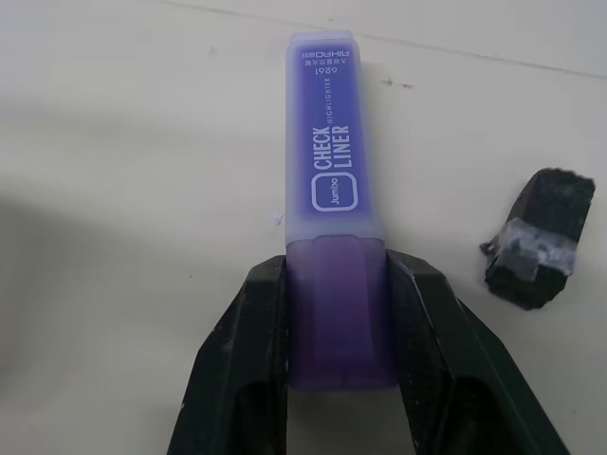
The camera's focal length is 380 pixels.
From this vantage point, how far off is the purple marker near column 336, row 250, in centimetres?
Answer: around 9 centimetres
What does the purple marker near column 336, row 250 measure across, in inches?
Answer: around 1 inch
